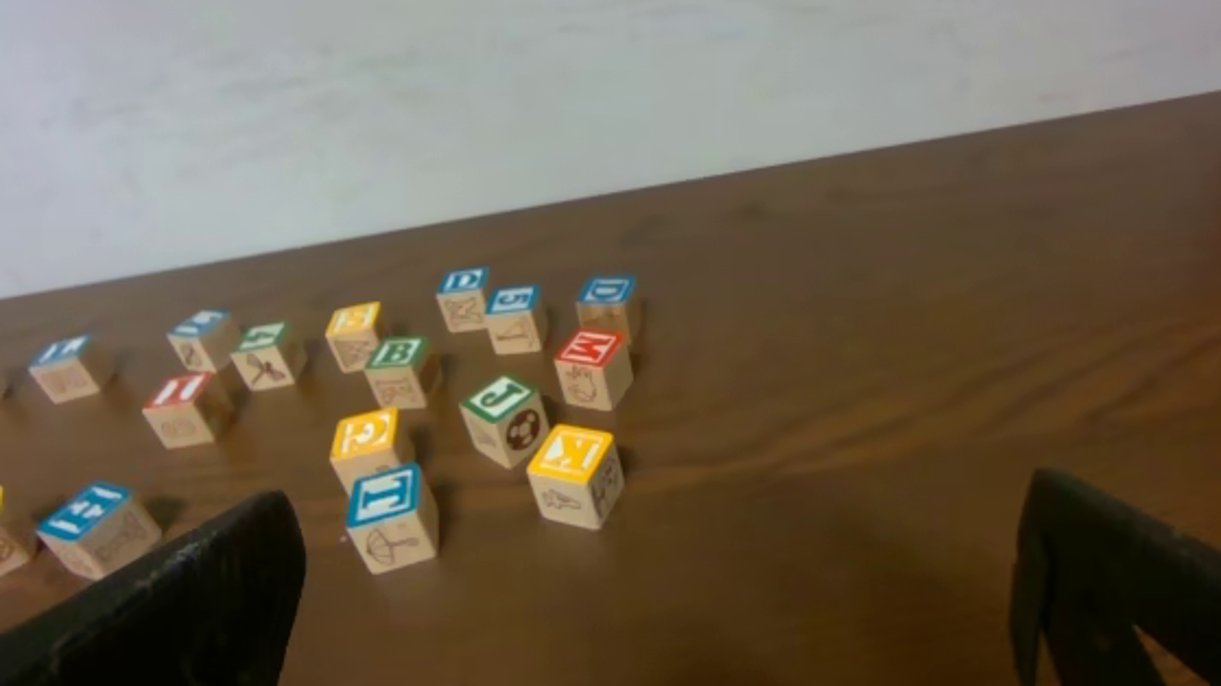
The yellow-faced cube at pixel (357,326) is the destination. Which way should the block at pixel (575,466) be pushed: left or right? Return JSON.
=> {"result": "left"}
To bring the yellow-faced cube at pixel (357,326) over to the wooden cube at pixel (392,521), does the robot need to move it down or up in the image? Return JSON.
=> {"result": "down"}
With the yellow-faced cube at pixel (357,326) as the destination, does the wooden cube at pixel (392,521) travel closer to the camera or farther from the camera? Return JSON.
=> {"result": "farther"}
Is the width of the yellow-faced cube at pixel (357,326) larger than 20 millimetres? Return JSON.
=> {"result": true}
